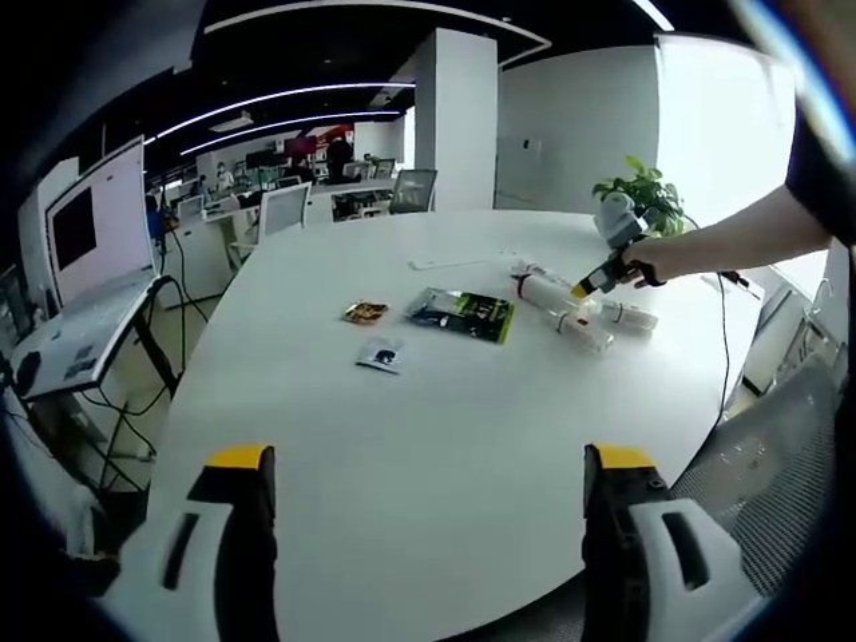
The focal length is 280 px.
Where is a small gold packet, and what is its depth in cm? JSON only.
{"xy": [361, 312], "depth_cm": 44.3}
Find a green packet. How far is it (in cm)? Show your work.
Location: (462, 313)
Edges: (415, 300), (510, 324)
Size in pixels = √((510 - 415)² + (324 - 300)²) = 98 px
Real size ≈ 16.0 cm
Distance from the camera = focal length × real size / size in pixels = 280 × 16.0 / 98 = 45.7 cm
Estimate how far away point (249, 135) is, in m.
3.856
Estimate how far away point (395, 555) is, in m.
0.155
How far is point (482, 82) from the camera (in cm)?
218.9
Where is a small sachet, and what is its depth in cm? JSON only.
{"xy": [384, 355], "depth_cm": 35.6}
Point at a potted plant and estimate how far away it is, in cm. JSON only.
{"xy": [645, 187], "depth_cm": 71.9}
